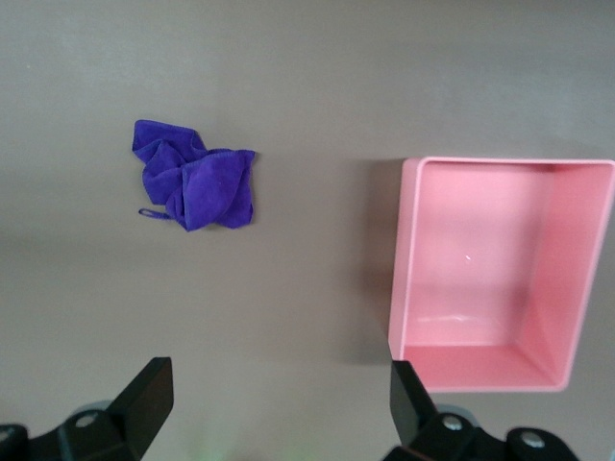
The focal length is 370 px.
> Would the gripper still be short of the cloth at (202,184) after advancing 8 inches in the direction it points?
yes
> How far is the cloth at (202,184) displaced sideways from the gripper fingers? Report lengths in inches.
4.9 left
